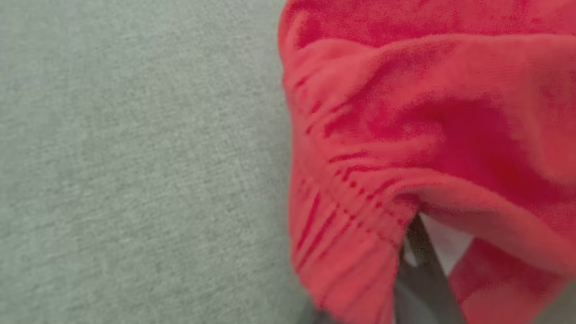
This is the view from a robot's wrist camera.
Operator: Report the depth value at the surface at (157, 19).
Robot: Around 23.9 centimetres
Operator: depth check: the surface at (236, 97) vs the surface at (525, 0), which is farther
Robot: The surface at (236, 97)
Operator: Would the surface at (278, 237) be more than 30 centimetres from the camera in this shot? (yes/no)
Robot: No
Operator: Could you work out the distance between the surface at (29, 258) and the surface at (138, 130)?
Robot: Around 5.8 centimetres
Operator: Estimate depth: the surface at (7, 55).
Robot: Around 23.0 centimetres
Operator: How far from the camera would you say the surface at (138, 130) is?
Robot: Around 18.1 centimetres
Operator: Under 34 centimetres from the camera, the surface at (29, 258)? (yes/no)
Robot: Yes
